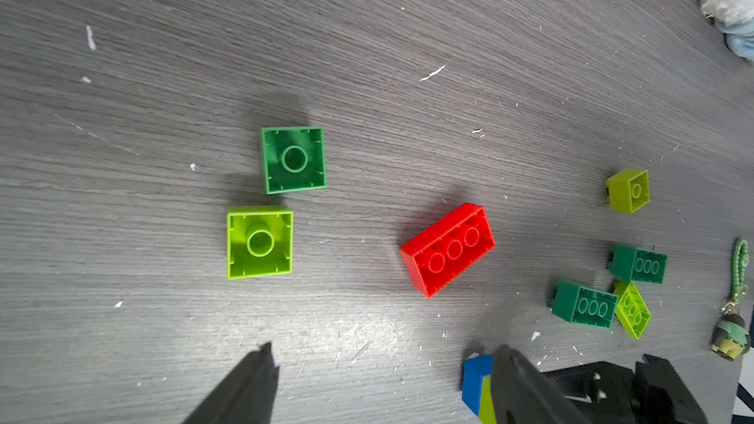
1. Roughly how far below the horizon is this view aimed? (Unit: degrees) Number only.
63
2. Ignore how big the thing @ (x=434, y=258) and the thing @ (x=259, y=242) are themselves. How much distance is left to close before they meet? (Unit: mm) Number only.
71
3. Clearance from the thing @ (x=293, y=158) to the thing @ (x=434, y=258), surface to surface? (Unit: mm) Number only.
68
